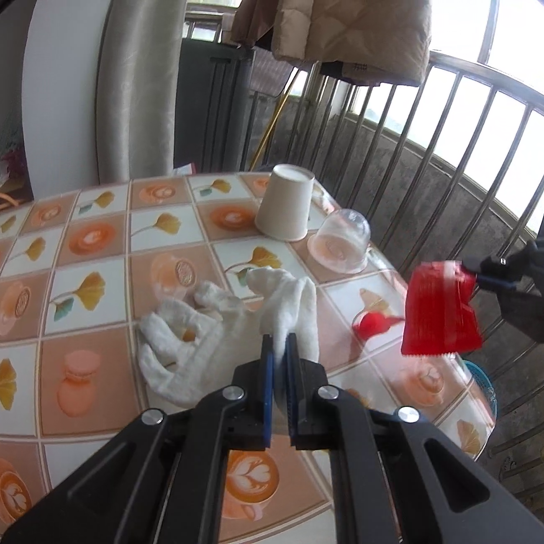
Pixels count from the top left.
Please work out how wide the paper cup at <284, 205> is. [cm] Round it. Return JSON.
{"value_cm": 6}

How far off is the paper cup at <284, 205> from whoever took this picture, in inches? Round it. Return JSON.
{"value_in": 12}

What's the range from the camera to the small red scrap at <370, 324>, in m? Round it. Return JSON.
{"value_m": 0.24}

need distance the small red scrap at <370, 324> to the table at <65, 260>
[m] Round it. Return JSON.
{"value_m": 0.34}

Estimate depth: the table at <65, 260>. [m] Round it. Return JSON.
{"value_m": 0.23}

